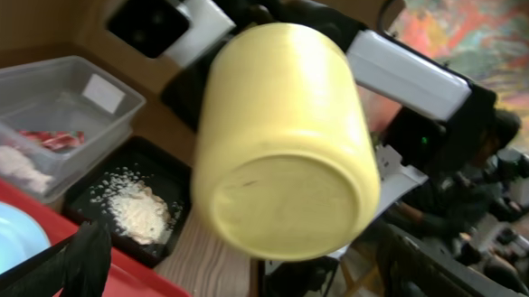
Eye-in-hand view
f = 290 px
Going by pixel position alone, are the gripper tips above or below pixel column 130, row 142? Below.
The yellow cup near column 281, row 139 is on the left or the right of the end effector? Right.
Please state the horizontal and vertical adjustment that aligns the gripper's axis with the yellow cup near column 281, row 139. Right by 0.01 m, up by 0.03 m.
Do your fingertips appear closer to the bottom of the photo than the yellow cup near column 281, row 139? Yes.
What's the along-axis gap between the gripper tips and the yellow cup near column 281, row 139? 0.01 m.
